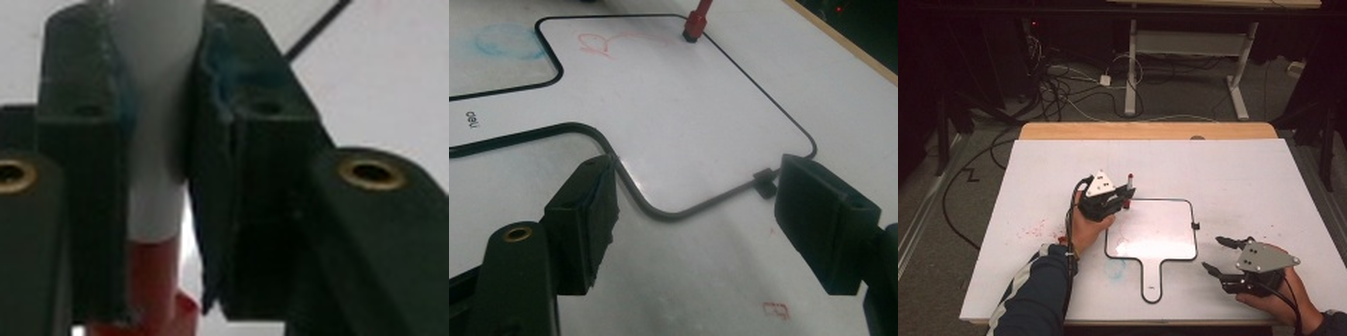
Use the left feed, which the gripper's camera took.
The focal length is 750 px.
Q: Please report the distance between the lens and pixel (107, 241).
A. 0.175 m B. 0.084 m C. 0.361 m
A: B
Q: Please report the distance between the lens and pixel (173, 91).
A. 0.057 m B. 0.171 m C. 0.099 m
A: C
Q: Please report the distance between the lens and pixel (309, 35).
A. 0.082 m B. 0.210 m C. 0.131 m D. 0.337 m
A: B
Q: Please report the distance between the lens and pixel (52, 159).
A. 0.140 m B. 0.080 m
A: B
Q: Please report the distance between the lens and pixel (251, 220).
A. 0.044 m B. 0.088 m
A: B
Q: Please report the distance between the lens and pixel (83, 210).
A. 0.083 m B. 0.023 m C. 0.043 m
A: A
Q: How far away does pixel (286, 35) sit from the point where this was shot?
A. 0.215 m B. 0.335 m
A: A
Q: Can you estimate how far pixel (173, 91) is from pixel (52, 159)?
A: 0.024 m
